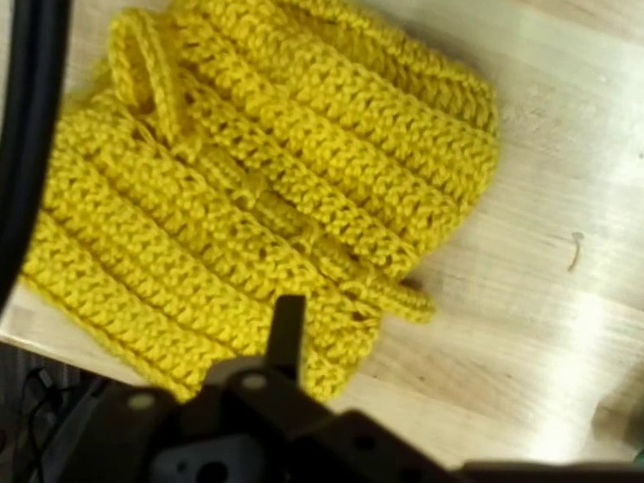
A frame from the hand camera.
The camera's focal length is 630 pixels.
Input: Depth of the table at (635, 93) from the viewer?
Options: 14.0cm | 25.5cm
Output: 25.5cm
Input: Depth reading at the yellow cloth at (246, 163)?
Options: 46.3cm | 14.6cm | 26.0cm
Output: 26.0cm
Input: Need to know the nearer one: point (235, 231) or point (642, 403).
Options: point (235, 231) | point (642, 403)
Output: point (235, 231)
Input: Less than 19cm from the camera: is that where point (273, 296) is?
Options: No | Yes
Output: No
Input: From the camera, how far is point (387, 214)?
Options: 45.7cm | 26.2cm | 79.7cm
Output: 26.2cm
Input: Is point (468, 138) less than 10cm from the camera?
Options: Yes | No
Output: No
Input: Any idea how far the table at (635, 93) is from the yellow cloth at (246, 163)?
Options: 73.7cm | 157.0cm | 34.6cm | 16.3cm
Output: 16.3cm
